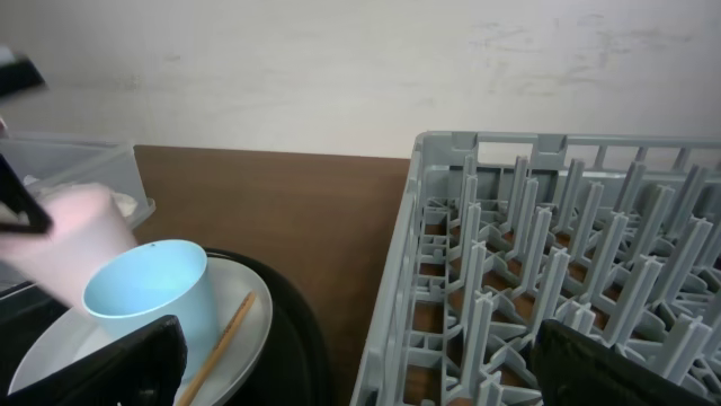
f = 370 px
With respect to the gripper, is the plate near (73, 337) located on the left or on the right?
Left, I think.

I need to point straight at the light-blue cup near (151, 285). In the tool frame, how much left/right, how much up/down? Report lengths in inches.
You'd move 6.4 inches to the left and 4.2 inches down.

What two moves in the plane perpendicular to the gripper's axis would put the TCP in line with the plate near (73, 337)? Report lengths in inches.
In the tool frame, pointing the fingers straight at the plate near (73, 337) calls for a shift of 9.5 inches to the left and 6.3 inches down.

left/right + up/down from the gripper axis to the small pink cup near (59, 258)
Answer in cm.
To line the gripper up with the small pink cup near (59, 258) in its own frame, it should move 21.0 centimetres to the left and 7.1 centimetres down.

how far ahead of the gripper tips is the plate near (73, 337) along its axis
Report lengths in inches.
Approx. 6.2 inches.

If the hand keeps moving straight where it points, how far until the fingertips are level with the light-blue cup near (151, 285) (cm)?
Looks like 15.8 centimetres.

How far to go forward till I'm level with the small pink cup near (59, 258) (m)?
0.141 metres more.

